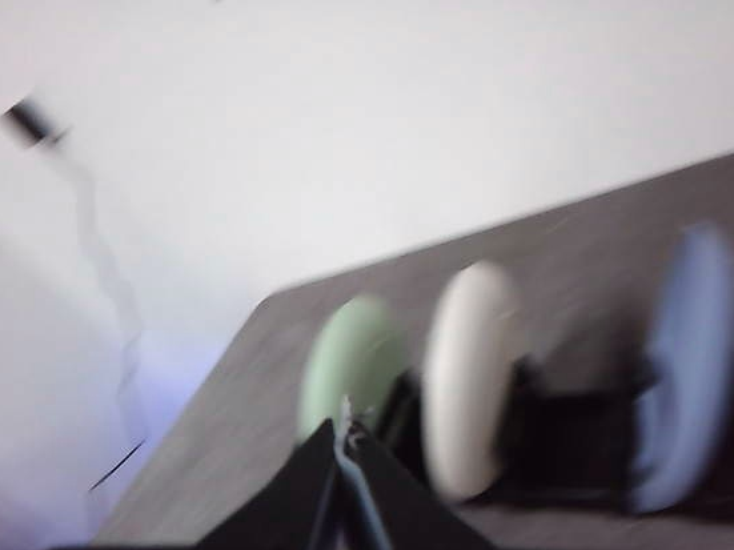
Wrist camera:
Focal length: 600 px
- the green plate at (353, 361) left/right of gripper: Right
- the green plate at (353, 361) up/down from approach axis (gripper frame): Down: 6 inches
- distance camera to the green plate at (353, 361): 21 inches
